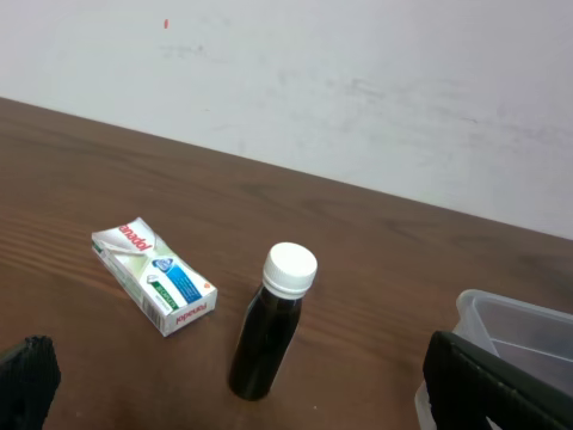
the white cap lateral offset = right: 3.5 centimeters
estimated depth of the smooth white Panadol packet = 29.5 centimeters
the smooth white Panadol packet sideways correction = left: 4.5 centimeters
